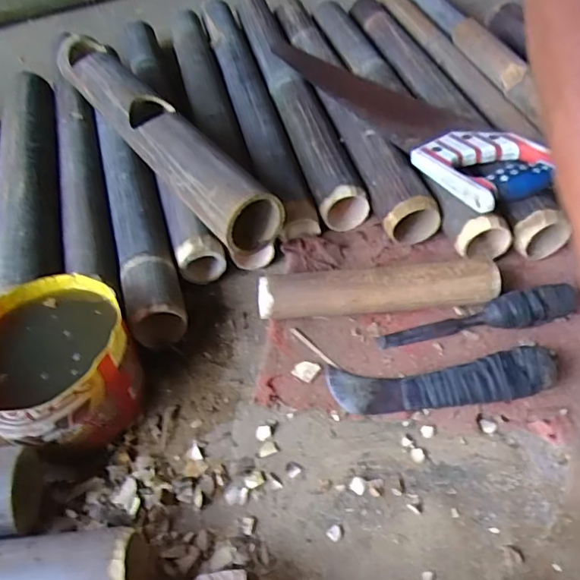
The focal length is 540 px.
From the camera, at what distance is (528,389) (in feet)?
1.60

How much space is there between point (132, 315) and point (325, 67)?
1.635 feet

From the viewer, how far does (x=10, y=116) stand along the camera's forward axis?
782mm

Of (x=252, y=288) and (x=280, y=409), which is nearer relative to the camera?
(x=280, y=409)

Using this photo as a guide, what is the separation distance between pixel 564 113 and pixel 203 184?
36.8cm

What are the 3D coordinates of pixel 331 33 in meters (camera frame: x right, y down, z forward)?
(0.071, -0.437, 0.928)

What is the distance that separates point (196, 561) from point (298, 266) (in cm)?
31.8

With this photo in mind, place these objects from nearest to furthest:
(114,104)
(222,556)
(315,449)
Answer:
(222,556), (315,449), (114,104)

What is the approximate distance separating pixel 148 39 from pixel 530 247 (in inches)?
31.19

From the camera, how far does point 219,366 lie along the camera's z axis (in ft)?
1.87

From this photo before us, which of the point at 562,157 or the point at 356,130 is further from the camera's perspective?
the point at 356,130

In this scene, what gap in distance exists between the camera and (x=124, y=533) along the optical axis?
0.40 meters

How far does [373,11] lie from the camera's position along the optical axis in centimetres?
96.1

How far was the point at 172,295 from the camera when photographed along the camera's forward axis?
563mm

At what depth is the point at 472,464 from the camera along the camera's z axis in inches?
19.03

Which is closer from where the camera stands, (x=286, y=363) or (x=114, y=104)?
(x=286, y=363)

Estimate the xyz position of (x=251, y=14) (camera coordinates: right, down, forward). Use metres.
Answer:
(-0.073, -0.526, 1.036)

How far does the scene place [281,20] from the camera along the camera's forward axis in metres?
1.01

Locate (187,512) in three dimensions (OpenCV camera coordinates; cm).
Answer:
(-8.9, 19.4, 47.3)

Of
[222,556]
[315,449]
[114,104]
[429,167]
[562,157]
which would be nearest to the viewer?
[562,157]

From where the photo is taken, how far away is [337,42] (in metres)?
0.90

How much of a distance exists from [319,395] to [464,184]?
268mm

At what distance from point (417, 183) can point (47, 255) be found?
16.54 inches
